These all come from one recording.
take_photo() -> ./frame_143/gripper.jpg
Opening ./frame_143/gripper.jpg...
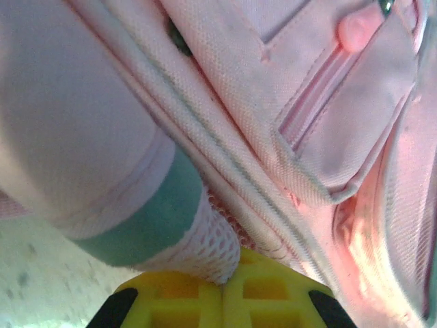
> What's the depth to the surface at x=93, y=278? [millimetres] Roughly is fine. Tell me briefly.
127 mm, roughly.
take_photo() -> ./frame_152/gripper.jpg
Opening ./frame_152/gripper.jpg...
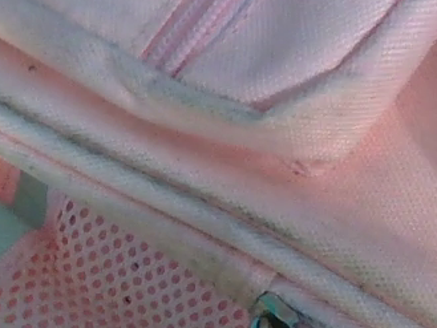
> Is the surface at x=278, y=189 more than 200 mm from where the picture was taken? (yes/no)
No.
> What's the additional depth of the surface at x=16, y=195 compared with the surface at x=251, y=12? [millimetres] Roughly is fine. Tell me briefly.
Roughly 22 mm.
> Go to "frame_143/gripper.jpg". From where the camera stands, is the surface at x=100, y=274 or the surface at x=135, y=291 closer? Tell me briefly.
Closer: the surface at x=135, y=291
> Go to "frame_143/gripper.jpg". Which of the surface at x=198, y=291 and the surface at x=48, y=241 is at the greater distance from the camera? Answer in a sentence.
The surface at x=48, y=241 is the more distant one.
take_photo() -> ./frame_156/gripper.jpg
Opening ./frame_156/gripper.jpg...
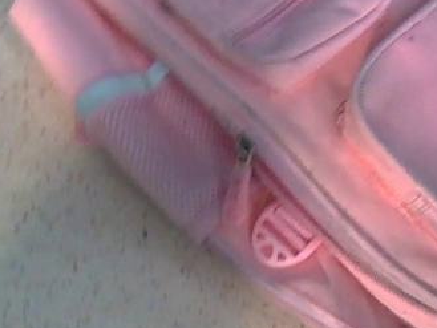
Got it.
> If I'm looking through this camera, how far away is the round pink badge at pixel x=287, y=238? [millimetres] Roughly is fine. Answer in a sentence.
The camera is 263 mm from the round pink badge at pixel x=287, y=238.
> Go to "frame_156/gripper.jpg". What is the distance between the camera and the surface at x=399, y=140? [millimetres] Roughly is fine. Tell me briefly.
Maybe 246 mm.
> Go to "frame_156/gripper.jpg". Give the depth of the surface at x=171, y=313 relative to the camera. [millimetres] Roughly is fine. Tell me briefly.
Depth: 278 mm.
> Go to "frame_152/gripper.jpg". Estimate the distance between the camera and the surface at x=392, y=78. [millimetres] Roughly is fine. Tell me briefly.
About 81 mm from the camera.
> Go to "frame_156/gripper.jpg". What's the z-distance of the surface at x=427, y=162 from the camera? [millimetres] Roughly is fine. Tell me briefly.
Depth: 245 mm.
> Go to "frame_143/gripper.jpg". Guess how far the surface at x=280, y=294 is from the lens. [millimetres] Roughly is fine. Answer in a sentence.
The surface at x=280, y=294 sits about 67 mm away.
